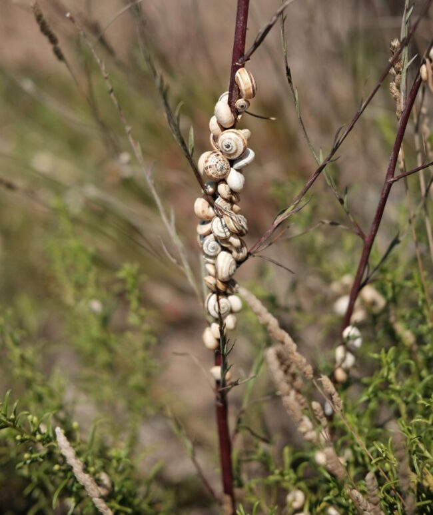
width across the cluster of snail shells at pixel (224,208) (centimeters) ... 2.2
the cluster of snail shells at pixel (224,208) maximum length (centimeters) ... 13.3
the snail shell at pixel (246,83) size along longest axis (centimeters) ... 1.4
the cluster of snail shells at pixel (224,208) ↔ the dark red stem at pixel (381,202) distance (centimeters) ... 7.9
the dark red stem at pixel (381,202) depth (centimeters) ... 41.0
